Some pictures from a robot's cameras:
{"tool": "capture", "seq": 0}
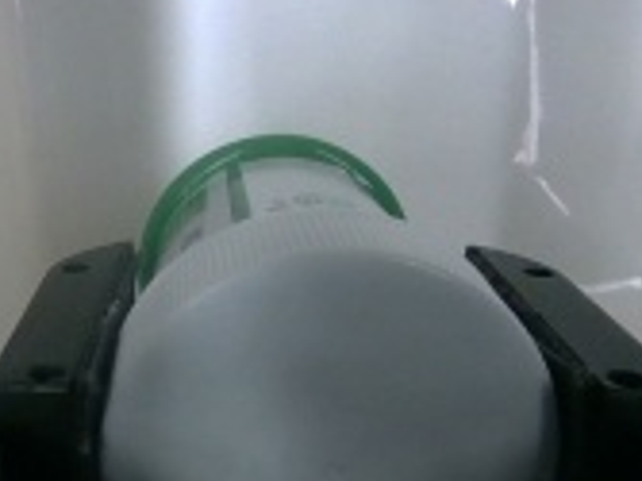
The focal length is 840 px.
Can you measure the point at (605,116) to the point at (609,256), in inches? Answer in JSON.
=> {"result_in": 1.3}
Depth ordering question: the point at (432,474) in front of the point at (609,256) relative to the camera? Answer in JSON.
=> {"result": true}
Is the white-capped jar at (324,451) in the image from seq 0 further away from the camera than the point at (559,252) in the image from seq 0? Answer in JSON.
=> {"result": false}
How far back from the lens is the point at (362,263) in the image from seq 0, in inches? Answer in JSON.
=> {"result_in": 2.8}
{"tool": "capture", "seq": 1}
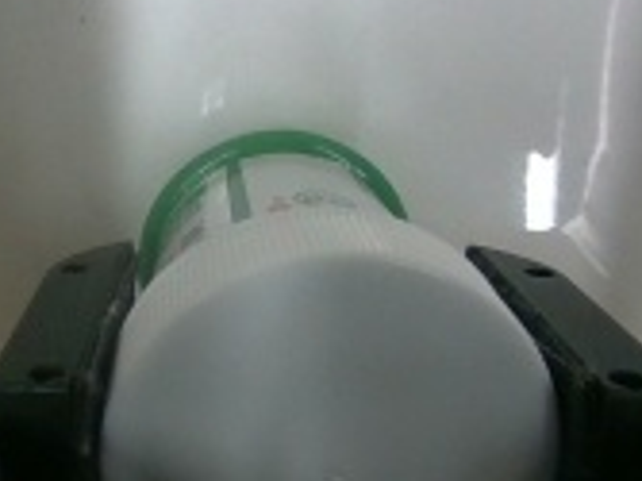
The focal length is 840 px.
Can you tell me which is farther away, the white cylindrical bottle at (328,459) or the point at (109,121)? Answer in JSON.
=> {"result": "point at (109,121)"}
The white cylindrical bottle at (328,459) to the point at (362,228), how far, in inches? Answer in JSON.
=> {"result_in": 0.8}
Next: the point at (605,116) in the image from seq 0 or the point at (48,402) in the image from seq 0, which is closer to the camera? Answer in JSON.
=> {"result": "point at (48,402) in the image from seq 0"}
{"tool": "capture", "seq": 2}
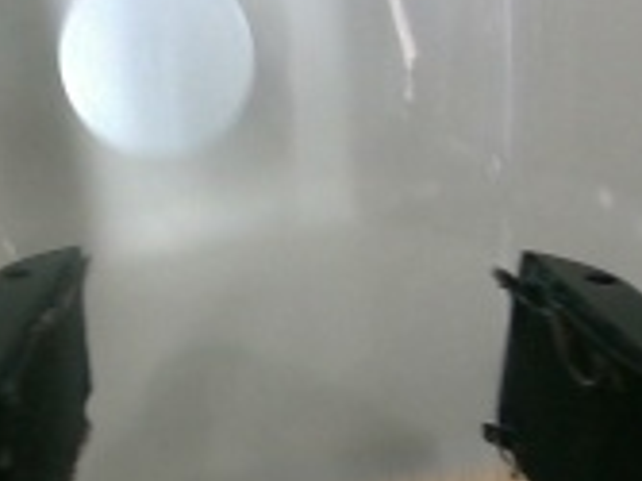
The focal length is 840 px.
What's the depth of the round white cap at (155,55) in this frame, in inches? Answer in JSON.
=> {"result_in": 8.8}
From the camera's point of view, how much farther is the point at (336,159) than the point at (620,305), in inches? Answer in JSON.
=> {"result_in": 5.8}
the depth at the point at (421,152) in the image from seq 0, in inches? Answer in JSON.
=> {"result_in": 7.5}
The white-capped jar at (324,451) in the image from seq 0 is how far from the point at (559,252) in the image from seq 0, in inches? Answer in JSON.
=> {"result_in": 5.6}
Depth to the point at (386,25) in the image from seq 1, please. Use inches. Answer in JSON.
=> {"result_in": 4.9}
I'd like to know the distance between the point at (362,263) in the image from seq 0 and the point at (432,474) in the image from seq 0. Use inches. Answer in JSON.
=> {"result_in": 0.8}
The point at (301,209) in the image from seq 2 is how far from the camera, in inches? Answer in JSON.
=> {"result_in": 9.5}
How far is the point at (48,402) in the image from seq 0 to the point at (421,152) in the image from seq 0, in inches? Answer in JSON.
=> {"result_in": 5.2}
